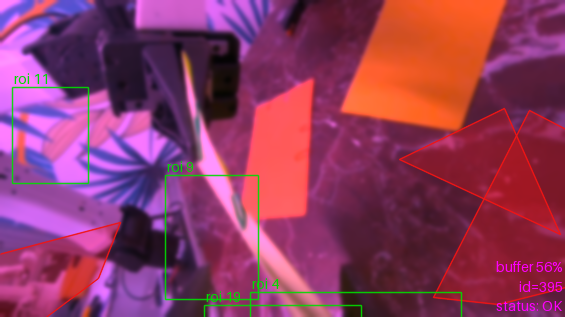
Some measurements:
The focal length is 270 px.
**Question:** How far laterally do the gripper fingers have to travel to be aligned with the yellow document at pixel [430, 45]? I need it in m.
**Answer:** Right by 0.176 meters

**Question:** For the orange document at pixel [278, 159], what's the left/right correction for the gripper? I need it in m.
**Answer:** Right by 0.005 meters

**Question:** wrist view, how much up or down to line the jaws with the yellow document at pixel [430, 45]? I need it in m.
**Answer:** Up by 0.029 meters

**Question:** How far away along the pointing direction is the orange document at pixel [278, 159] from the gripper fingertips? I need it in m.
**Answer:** About 0.300 meters

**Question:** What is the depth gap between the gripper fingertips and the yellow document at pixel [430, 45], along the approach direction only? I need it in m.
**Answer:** About 0.248 meters

